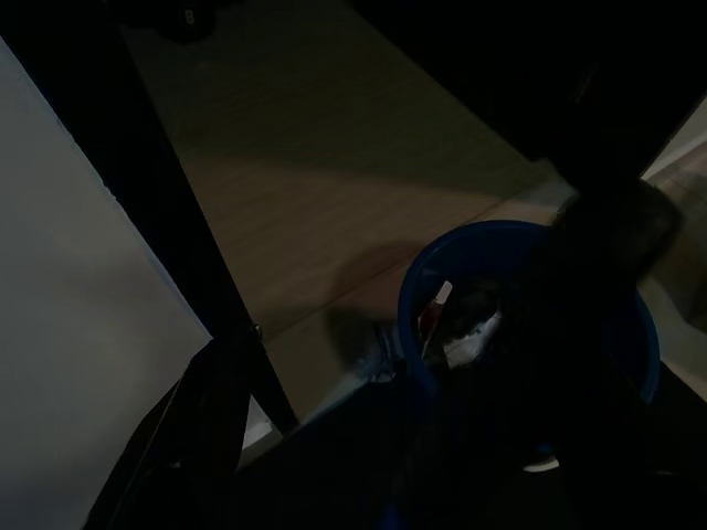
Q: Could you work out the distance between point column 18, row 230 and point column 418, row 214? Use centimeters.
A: 76.9 cm
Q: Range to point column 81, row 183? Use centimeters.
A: 24.5 cm
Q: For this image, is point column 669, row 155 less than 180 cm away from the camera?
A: yes
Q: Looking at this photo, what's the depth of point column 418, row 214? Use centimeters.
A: 93.7 cm
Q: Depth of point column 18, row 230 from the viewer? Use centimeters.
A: 24.0 cm
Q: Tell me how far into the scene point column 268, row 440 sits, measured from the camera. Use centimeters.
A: 68.3 cm
